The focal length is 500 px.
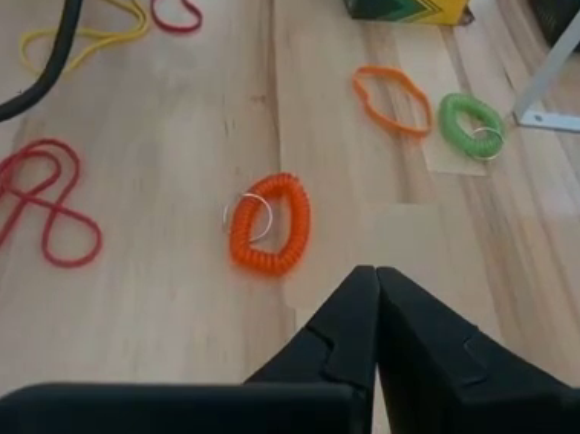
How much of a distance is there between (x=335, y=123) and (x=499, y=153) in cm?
11.4

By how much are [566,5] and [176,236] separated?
35.0 centimetres

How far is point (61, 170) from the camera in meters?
0.263

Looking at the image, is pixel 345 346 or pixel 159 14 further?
pixel 159 14

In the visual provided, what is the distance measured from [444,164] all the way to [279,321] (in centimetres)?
15.2

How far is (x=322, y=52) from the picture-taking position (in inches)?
13.75

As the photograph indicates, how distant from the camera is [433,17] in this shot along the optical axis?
38.6 centimetres

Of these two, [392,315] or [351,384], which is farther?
[392,315]

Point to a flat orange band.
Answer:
[389,98]

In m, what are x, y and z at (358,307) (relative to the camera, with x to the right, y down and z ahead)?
(0.012, 0.015, 0.082)

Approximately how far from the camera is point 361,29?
0.372 metres

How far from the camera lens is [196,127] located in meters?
0.292

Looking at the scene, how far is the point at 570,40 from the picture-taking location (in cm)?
28.5

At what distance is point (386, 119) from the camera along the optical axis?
317 mm

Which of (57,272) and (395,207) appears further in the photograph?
(395,207)

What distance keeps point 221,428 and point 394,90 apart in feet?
1.085

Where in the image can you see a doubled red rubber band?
(19, 205)

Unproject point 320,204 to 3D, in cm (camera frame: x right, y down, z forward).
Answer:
(1.8, -0.7, 27.7)

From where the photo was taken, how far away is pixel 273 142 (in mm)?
296
